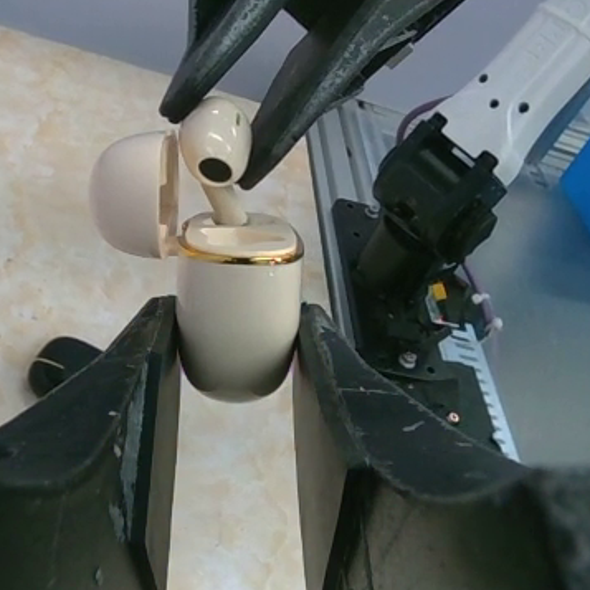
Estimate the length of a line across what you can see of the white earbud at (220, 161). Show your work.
Actual size ≈ 1.2 cm
Opposite edges: (184, 161), (247, 161)
Size in the image = 247 - 184 = 63 px
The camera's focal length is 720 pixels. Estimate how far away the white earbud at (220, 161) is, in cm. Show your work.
Distance from the camera = focal length * actual size / size in the image = 720 * 1.2 / 63 = 13.7 cm
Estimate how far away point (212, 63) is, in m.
0.139
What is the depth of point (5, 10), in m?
0.768
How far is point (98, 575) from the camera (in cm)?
6.4
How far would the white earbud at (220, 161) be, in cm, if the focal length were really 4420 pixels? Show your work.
Distance from the camera = focal length * actual size / size in the image = 4420 * 1.2 / 63 = 84.2 cm
